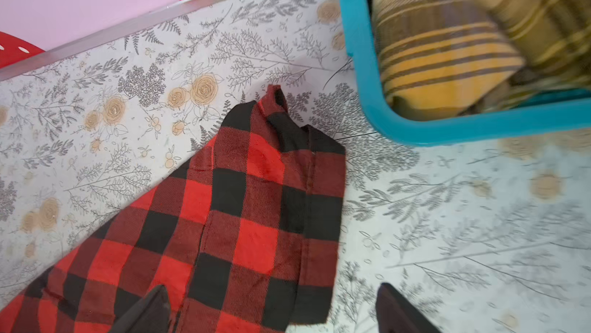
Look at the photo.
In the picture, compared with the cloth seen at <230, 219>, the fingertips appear lower.
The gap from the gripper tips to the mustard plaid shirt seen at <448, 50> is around 16.3 centimetres.
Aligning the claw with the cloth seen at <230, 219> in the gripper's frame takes 4.0 centimetres left and 7.3 centimetres down.
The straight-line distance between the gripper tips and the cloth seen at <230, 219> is 15.8 centimetres.
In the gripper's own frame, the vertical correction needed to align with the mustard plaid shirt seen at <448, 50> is 7.7 centimetres up.
